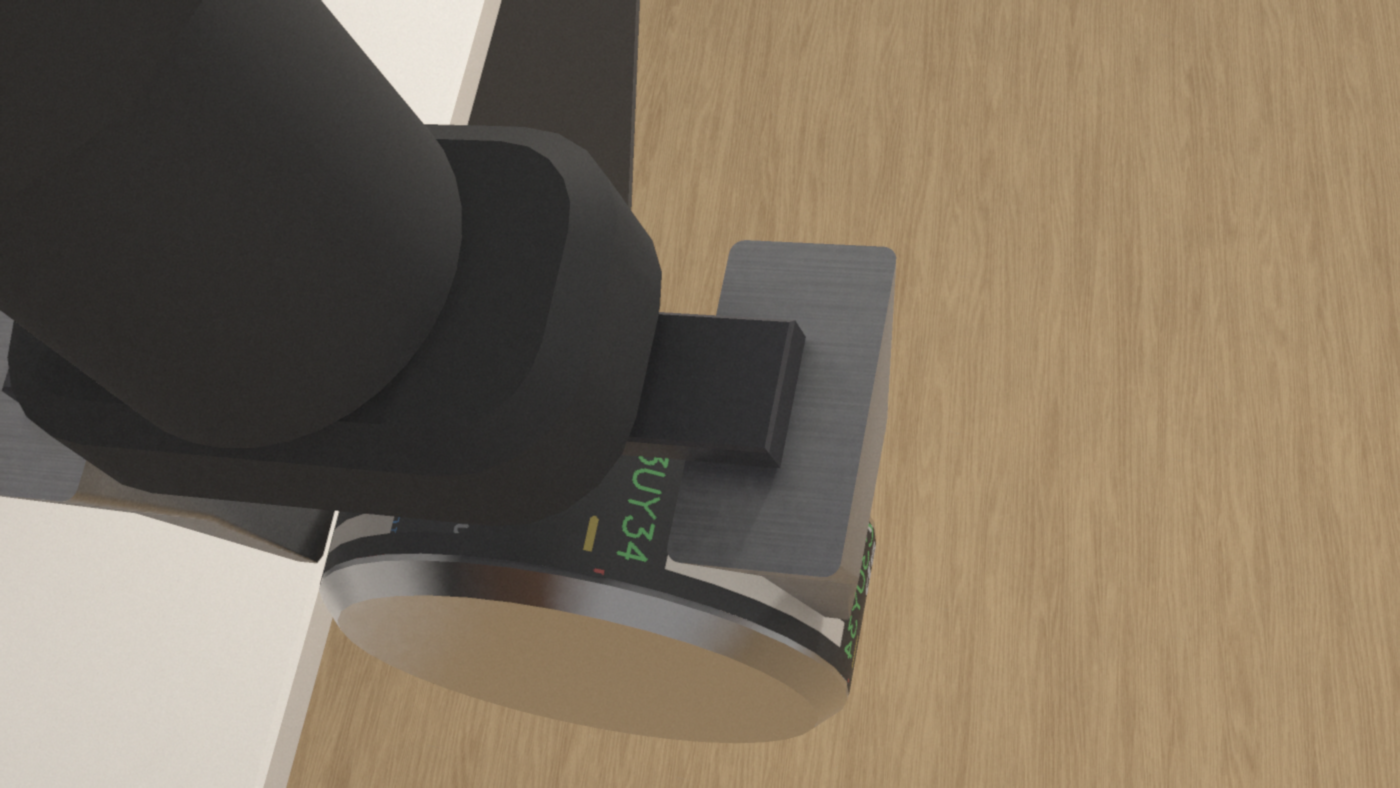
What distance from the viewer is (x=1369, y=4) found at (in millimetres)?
2063

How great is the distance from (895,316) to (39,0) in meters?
1.60

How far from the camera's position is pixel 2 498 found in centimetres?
66.3

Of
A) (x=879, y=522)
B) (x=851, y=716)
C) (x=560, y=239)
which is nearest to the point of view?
(x=560, y=239)

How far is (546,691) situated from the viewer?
1.273 ft

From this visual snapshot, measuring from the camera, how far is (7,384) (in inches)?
12.56

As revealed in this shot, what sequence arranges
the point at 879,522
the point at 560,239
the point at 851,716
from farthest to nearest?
the point at 879,522 > the point at 851,716 > the point at 560,239

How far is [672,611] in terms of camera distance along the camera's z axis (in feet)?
1.10

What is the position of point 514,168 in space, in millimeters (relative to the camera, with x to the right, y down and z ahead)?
(-22, -26, 277)

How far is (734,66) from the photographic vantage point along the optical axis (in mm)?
1964

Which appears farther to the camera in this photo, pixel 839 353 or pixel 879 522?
pixel 879 522

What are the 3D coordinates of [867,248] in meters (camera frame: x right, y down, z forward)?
(0.021, -0.018, 0.294)

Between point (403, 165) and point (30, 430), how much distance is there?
9.3 cm

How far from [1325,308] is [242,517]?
1558 mm

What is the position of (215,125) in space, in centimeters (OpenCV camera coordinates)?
(-4.6, -2.5, 22.4)

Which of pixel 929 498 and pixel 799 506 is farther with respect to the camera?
pixel 929 498

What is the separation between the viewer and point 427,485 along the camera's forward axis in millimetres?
273

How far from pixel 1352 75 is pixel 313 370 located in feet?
6.10

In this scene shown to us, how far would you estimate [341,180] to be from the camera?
9.62 inches

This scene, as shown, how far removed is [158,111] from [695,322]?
90 millimetres

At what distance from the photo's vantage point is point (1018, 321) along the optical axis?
1.79 meters

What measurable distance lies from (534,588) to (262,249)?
0.11 meters
